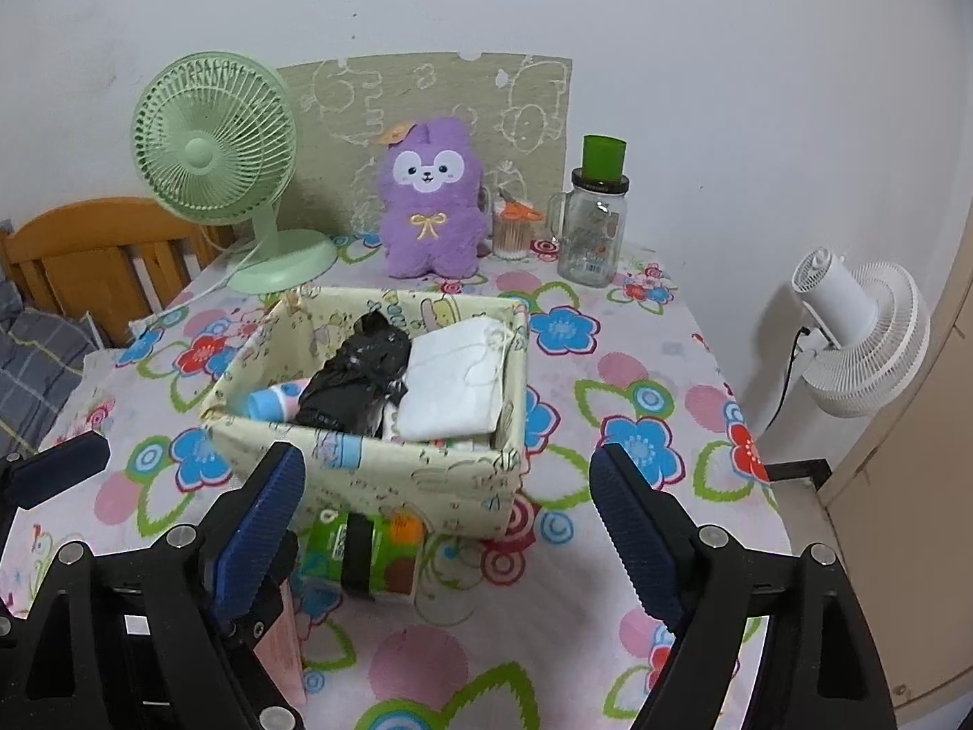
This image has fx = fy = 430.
Along the image's vertical axis, the purple plush @ x=432, y=225 is displaced from the box @ x=458, y=490 in this direction: up.
the depth move for the box @ x=458, y=490 to reach the purple plush @ x=432, y=225, relative to the camera, is farther
